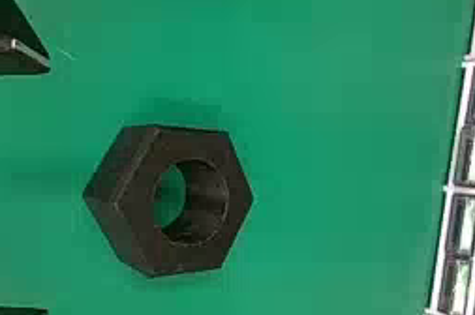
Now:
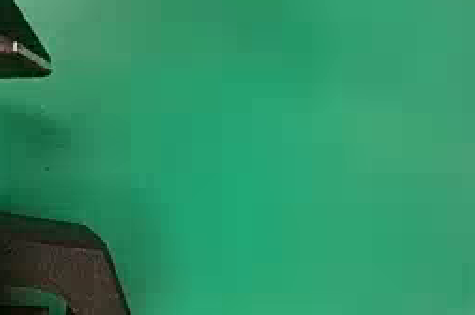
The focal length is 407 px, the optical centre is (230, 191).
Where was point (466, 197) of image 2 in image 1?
[418, 92]
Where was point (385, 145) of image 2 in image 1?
[360, 58]
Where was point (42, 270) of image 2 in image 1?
[201, 148]
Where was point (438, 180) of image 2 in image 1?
[398, 81]
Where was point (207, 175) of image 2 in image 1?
[254, 91]
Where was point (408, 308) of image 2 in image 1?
[388, 177]
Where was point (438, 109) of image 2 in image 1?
[392, 27]
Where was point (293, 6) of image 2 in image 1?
out of view
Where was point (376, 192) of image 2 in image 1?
[358, 93]
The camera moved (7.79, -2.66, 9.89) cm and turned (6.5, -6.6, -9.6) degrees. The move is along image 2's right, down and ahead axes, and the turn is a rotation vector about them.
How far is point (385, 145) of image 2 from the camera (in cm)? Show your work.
In image 1: (360, 58)
Lens distortion: small
Without the rotation = (360, 58) rotated by (-6.5, 6.6, 9.6) degrees = (427, 130)
Shift in x = 427 − 385 = 42 px
Pixels from centre = 427 − 230 = 197 px
Depth = (focal length × move right − pixels from centre × move ahead) ÷ shift = (407 × 7.79 − 197 × 9.89) ÷ 42 = (3170.53 − 1948.33) ÷ 42 = 1222.2 ÷ 42 = 29.1 cm
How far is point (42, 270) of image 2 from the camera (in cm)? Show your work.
In image 1: (201, 148)
Lens distortion: small
Without the rotation = (201, 148) rotated by (-6.5, 6.6, 9.6) degrees = (251, 194)
Shift in x = 251 − 42 = 209 px
Pixels from centre = 251 − 230 = 21 px
Depth = (focal length × move right − pixels from centre × move ahead) ÷ shift = (407 × 7.79 − 21 × 9.89) ÷ 209 = (3170.53 − 207.69) ÷ 209 = 2962.84 ÷ 209 = 14.2 cm
